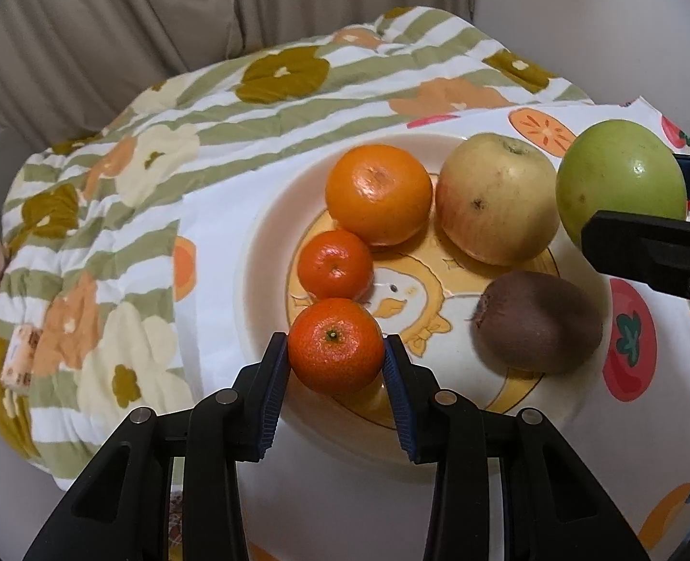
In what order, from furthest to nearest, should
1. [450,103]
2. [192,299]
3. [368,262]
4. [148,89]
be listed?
[148,89] > [450,103] > [192,299] > [368,262]

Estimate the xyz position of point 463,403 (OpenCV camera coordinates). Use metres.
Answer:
(0.033, 0.035, 0.073)

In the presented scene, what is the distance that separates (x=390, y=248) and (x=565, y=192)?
0.107 meters

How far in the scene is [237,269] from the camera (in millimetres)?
142

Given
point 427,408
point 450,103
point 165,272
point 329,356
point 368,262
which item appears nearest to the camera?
point 427,408

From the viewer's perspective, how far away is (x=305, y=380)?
10.5 cm

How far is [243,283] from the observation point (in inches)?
5.42

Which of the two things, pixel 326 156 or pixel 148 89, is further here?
pixel 148 89

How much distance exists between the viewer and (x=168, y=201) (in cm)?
50.4

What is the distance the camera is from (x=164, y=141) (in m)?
0.579

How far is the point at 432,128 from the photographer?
234mm

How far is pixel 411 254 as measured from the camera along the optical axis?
0.545 feet

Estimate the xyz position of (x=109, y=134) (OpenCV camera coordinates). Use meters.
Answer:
(-0.896, -0.544, 0.753)

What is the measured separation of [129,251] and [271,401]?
1.860 feet

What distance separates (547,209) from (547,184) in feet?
0.040

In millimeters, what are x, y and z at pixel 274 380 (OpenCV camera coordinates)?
(-22, 32, 87)

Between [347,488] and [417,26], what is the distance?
1143 millimetres

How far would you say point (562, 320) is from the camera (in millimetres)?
99

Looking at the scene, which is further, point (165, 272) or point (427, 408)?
point (165, 272)

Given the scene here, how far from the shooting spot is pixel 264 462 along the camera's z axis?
0.408 feet

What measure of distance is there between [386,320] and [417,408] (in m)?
0.076

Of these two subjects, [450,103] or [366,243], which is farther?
[450,103]

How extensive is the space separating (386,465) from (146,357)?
42.9 cm
